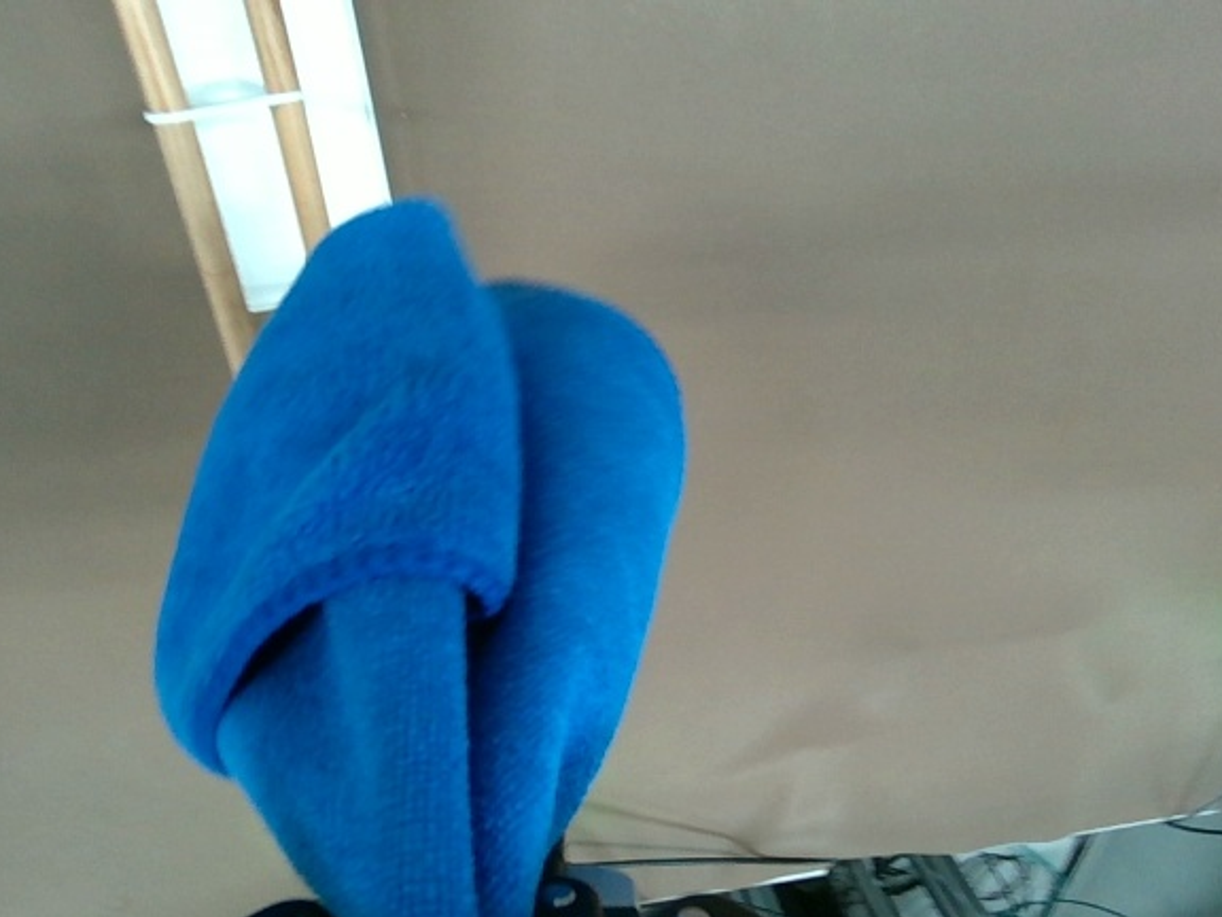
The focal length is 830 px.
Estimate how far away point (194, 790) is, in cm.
68.3
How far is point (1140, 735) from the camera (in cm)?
88.1
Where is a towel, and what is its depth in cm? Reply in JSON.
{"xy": [419, 639], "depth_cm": 11.2}
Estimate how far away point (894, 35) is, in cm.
47.1
